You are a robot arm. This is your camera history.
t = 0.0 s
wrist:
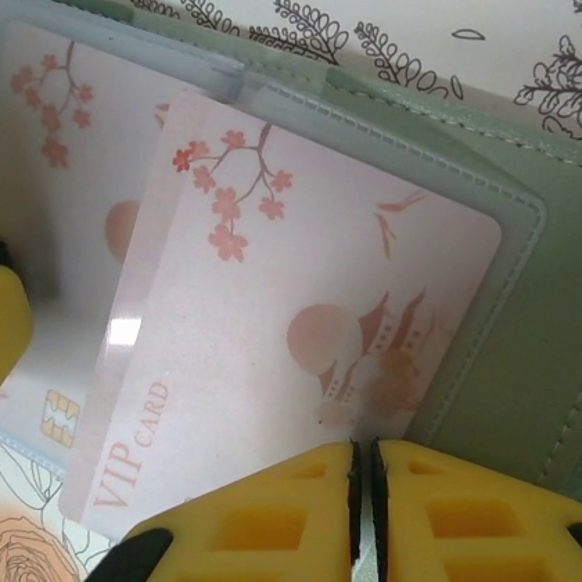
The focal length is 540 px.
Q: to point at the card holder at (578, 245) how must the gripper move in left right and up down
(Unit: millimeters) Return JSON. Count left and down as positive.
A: {"left_mm": -31, "down_mm": -40}
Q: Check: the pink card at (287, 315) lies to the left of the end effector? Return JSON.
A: {"result": true}
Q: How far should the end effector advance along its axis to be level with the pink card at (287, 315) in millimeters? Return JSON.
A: {"result_mm": 9}
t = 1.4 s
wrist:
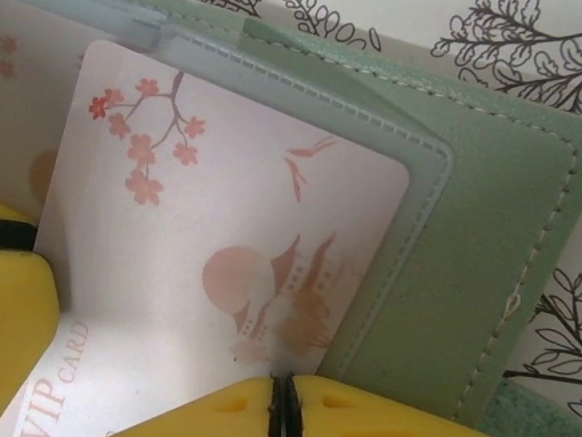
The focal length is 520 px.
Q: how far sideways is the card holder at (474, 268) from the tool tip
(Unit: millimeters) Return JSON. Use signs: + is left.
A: {"left_mm": -29}
